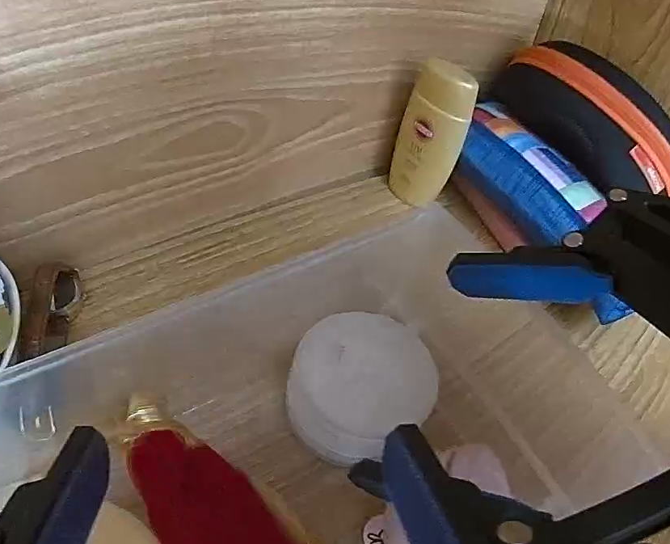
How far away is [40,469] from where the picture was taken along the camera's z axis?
0.173 meters

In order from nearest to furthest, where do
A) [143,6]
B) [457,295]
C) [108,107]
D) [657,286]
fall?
[657,286] → [143,6] → [108,107] → [457,295]

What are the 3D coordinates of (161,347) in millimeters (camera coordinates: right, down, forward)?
(-61, 27, 166)

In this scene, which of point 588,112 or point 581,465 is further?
point 588,112

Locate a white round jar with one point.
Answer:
(362,383)

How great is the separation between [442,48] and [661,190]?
177 mm

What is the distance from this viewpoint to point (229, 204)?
0.976ft

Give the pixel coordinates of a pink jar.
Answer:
(475,472)

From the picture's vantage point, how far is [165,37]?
0.659ft

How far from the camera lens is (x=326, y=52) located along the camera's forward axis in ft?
0.873

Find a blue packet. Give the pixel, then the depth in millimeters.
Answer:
(524, 173), 301 millimeters

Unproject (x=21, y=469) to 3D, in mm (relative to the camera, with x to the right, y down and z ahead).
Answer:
(-131, 83, 168)

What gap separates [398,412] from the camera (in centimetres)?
19.8

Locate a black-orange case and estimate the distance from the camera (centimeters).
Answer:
(604,116), 28.6 centimeters

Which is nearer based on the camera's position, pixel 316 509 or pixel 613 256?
pixel 613 256

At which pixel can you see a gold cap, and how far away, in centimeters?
(145, 411), 18.3 centimeters

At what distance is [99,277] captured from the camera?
254mm

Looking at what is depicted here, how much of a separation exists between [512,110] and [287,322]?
0.821 feet

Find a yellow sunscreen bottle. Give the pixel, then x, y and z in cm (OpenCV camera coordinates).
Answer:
(435, 132), at (6.6, -8.8, 30.6)

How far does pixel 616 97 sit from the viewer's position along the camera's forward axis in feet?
0.922

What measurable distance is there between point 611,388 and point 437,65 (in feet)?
0.746

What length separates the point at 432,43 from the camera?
311 millimetres

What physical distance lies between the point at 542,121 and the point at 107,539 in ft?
1.141
